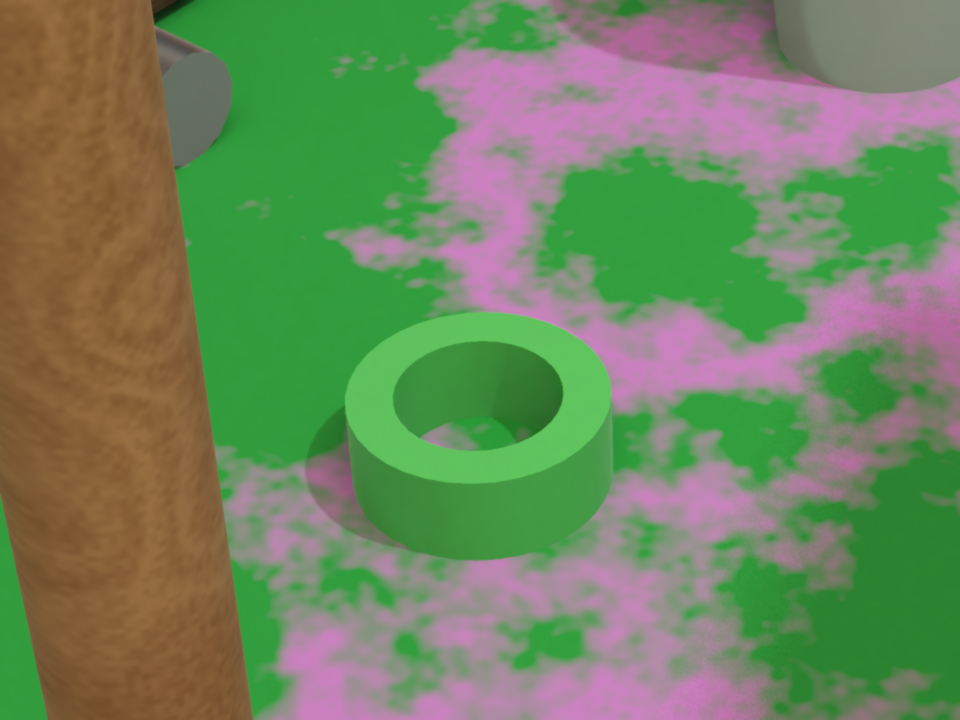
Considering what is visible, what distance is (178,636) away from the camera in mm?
270

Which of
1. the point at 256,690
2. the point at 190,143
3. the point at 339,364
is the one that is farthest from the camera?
the point at 190,143

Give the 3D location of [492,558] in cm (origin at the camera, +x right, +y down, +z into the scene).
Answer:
(0.2, 3.7, 50.9)

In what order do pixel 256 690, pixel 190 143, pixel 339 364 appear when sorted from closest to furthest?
pixel 256 690 < pixel 339 364 < pixel 190 143

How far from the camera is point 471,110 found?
2.047ft

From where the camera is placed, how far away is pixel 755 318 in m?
0.561

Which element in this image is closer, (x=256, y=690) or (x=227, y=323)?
(x=256, y=690)

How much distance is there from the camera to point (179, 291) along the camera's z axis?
0.822 ft

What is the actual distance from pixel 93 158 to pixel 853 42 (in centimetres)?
40.0

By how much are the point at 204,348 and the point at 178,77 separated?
0.230 feet

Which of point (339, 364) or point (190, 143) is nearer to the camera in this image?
point (339, 364)

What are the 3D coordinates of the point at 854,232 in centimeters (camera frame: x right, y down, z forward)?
(7.9, -2.7, 58.2)

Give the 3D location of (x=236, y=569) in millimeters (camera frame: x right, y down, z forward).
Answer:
(-45, 39, 511)

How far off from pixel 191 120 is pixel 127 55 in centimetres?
37.9

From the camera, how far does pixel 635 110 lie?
621mm

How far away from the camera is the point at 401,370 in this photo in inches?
20.59

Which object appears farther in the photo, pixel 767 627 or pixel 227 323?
pixel 227 323

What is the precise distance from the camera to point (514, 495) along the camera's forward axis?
19.69 inches

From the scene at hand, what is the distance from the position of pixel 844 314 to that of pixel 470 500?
10.3cm

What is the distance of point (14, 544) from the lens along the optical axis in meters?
0.267

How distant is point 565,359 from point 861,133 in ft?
0.396

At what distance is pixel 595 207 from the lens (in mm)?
593

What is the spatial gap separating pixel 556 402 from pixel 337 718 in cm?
8.1
